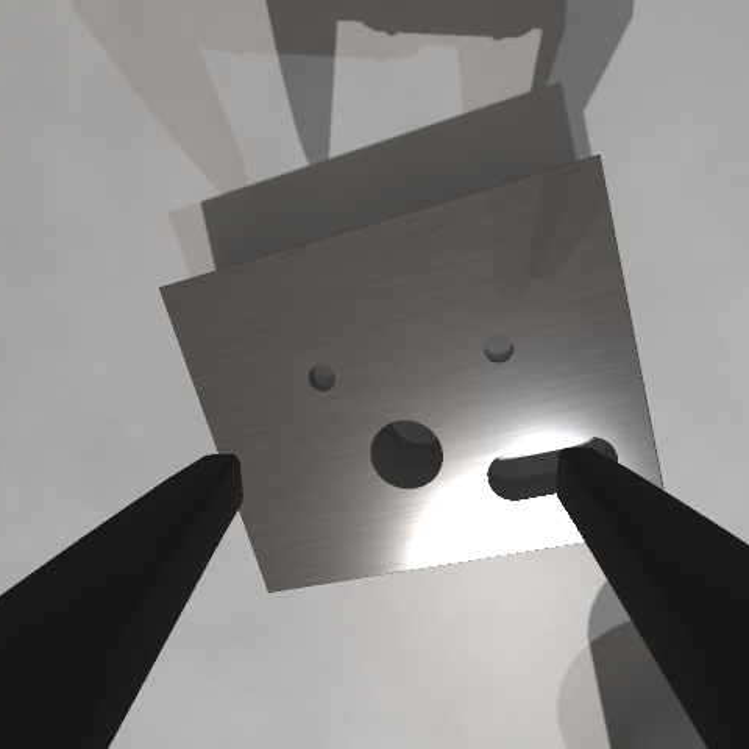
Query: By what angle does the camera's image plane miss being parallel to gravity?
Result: 73°
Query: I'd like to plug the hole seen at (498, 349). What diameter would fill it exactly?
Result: 0.9 cm
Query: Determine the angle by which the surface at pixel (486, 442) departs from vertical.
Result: 90°
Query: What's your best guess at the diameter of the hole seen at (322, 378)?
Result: 0.9 cm
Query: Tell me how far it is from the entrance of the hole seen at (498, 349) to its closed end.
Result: 0.3 cm
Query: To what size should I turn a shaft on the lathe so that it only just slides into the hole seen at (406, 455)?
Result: 2.5 cm
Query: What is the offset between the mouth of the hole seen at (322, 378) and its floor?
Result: 0.6 cm
